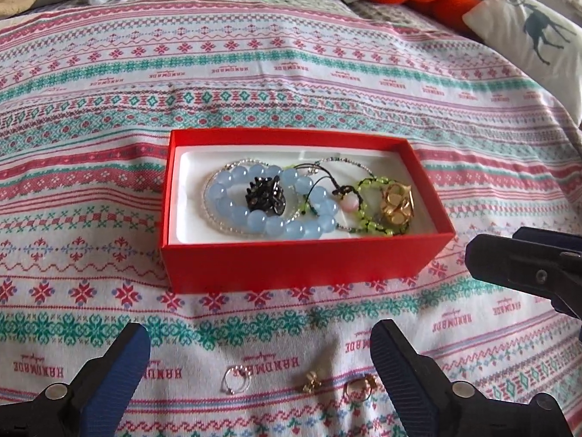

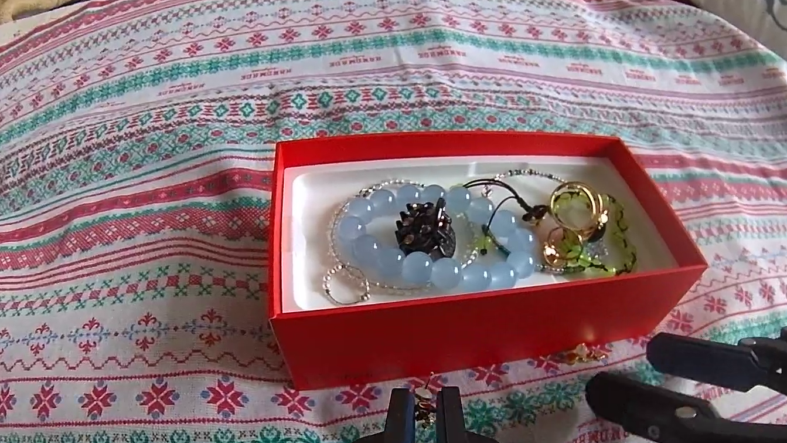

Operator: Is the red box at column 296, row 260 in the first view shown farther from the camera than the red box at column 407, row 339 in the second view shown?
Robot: Yes
